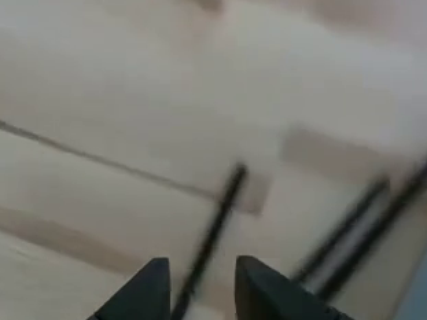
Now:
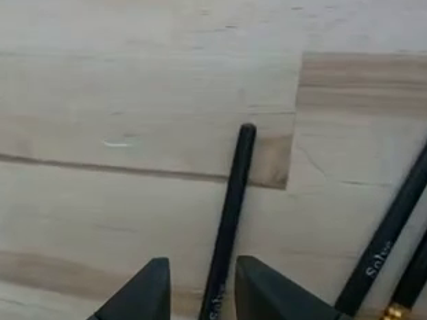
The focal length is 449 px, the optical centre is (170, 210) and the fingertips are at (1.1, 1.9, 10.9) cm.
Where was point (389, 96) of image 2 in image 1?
[341, 168]
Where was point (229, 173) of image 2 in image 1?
[218, 194]
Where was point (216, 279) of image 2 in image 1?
[195, 269]
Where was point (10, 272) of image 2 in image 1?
[27, 232]
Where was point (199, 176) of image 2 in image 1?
[196, 191]
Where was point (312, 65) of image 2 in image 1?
[297, 132]
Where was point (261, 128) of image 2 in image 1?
[250, 167]
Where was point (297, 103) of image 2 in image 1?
[280, 157]
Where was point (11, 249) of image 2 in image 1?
[31, 213]
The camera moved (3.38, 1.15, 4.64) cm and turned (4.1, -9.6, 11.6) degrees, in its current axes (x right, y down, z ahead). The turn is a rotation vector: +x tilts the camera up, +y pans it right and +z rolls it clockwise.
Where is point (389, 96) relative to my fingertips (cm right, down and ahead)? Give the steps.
In image 1: (341, 168)
Lens distortion: small
With the camera's turn undone = (341, 168) rotated by (-4.1, 9.6, -11.6) degrees = (422, 154)
Disparity in y = 154 - 96 = 58 px
Pixels from centre = 154 - 210 = -56 px
Depth = (focal length * move down - pixels from centre * move ahead) / disparity = (449 * 1.15 - (-56) * 4.64) / 58 = (516.35 - (-259.84)) / 58 = 776.19 / 58 = 13.4 cm
Right of the camera = (x - centre x) * depth / focal length = (389 - 170) * 13.4 / 449 = 6.5 cm
Down from the camera = (y - centre y) * depth / focal length = (96 - 210) * 13.4 / 449 = -3.4 cm
From the fingertips = (right, down, depth) - fingertips = (6.5, -3.4, 13.4) - (1.1, 1.9, 10.9) = (5.4, -5.3, 2.5) cm
Between the fingers? no
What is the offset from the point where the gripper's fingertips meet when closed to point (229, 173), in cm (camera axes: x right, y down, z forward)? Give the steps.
In image 1: (218, 194)
Lens distortion: small
With the camera's turn undone = (218, 194) rotated by (-4.1, 9.6, -11.6) degrees = (295, 209)
Disparity in x = 295 - 229 = 66 px
Pixels from centre = 295 - 170 = 125 px
Depth = (focal length * move right - pixels from centre * move ahead) / disparity = (449 * 3.38 - 125 * 4.64) / 66 = (1517.62 - 580) / 66 = 937.62 / 66 = 14.2 cm
Right of the camera = (x - centre x) * depth / focal length = (229 - 170) * 14.2 / 449 = 1.9 cm
Down from the camera = (y - centre y) * depth / focal length = (173 - 210) * 14.2 / 449 = -1.2 cm
From the fingertips = (right, down, depth) - fingertips = (1.9, -1.2, 14.2) - (1.1, 1.9, 10.9) = (0.8, -3.1, 3.3) cm
Between the fingers? no
